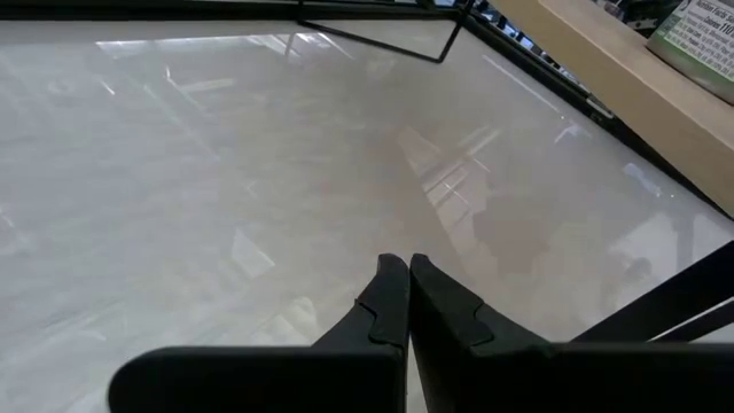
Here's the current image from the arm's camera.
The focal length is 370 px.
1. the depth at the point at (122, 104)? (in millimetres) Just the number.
260
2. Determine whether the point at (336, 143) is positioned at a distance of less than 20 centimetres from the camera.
No
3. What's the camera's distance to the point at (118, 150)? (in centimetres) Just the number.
23.5
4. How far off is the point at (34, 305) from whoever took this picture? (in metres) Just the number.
0.166
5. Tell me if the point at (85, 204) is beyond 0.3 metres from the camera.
No
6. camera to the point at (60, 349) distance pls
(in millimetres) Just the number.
159
